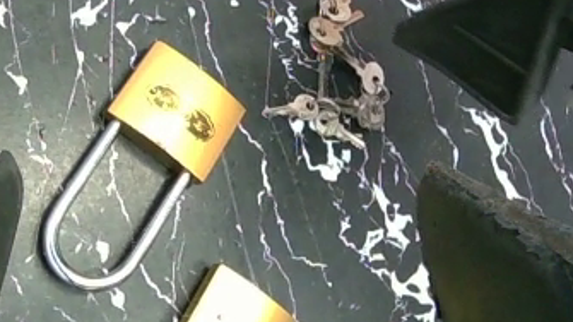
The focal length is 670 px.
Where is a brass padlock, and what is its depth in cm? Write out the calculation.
Pixel: (171, 105)
Opposite edges: (61, 279), (206, 72)
Span in the image = √((206 − 61)² + (279 − 72)²) = 253 px
Physical span ≈ 11.3 cm
Distance from the camera = focal length × physical span / span in the image = 670 × 11.3 / 253 = 29.9 cm
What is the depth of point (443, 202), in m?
0.128
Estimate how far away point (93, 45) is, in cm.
31.9
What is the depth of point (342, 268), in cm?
35.1
